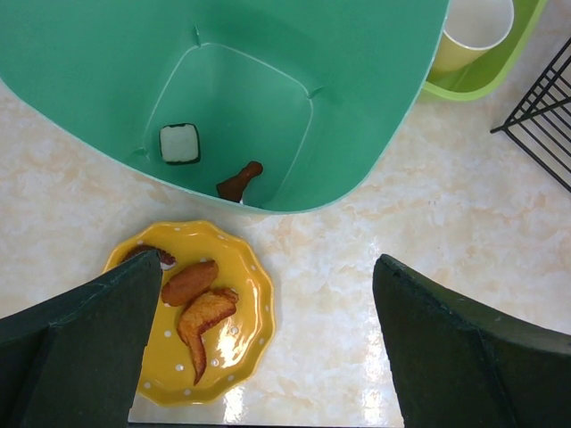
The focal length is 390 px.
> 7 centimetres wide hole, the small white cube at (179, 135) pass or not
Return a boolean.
true
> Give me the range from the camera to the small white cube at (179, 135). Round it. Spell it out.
forty-two centimetres
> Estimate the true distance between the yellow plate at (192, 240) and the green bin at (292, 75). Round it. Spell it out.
twenty-two centimetres
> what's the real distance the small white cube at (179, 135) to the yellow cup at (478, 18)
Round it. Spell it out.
thirty-two centimetres
